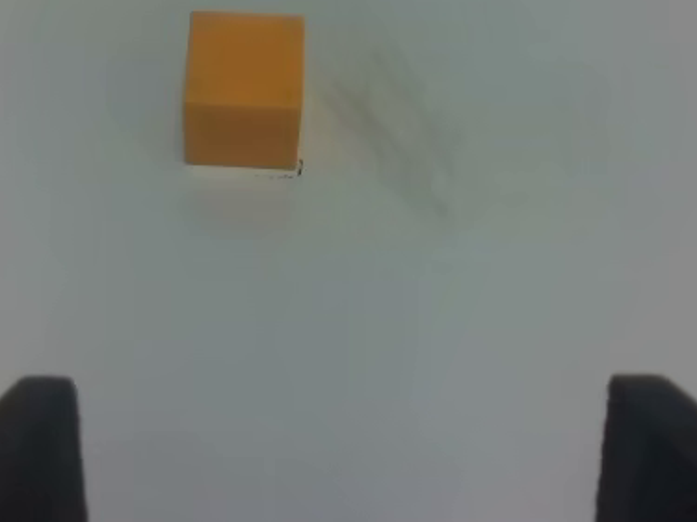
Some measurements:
Query: What's the minimum gripper opening that fits around the orange block at (244, 77)? Give it in centimetres.
Result: A gripper closing on the orange block at (244, 77) needs an opening of about 3.0 centimetres.
Query: Tell me how far into the scene the orange block at (244, 77) sits, measured from the camera. Give it in centimetres.
Result: The camera sees the orange block at (244, 77) at a depth of 29.3 centimetres.
Query: What is the maximum extent of the orange block at (244, 77)? Give it in centimetres.
Result: From one end to the other, the orange block at (244, 77) is roughly 4.4 centimetres.
